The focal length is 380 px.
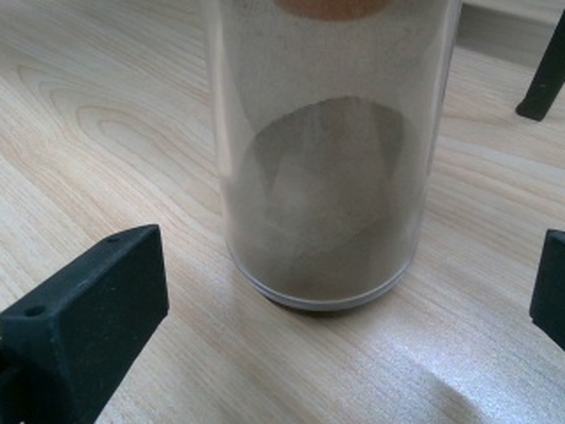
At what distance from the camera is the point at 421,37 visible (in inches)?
2.64

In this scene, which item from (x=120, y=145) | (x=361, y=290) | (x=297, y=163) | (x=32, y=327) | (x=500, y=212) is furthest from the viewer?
(x=120, y=145)

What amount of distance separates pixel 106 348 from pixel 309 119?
55mm

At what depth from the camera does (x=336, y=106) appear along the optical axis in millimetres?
72

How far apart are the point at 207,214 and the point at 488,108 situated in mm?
139

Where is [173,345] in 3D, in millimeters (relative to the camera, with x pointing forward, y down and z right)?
(108, 37, -30)

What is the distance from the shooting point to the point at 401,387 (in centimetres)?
9.6

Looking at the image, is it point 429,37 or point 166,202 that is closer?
point 429,37

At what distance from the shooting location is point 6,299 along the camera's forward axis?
0.121 m

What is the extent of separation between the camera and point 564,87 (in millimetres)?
185

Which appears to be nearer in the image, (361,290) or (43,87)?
(361,290)

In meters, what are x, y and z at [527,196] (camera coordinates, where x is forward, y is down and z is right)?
(0.137, -0.006, 0.092)

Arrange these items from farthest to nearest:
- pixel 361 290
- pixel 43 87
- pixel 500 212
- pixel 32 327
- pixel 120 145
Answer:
pixel 43 87 → pixel 120 145 → pixel 500 212 → pixel 361 290 → pixel 32 327

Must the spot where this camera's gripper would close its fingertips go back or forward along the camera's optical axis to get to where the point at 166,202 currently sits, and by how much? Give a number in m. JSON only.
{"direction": "forward", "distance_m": 0.034}

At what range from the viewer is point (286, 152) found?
0.263ft

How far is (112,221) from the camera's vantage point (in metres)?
0.140

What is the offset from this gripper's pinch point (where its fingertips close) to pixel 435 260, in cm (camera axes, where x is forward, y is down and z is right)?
(0.9, 0.7, 3.2)

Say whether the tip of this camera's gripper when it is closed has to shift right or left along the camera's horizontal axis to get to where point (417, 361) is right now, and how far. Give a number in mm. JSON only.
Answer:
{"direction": "right", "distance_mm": 19}

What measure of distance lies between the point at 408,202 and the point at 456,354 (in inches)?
1.76

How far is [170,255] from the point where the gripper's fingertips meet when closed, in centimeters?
5.7

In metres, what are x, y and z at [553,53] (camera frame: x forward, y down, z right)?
(0.155, -0.068, 0.116)

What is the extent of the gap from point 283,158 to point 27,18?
278 millimetres

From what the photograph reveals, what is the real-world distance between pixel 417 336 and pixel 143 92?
0.170 metres

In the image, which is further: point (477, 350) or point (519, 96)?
point (519, 96)

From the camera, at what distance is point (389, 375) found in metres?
0.098

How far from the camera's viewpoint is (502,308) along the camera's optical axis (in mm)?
108
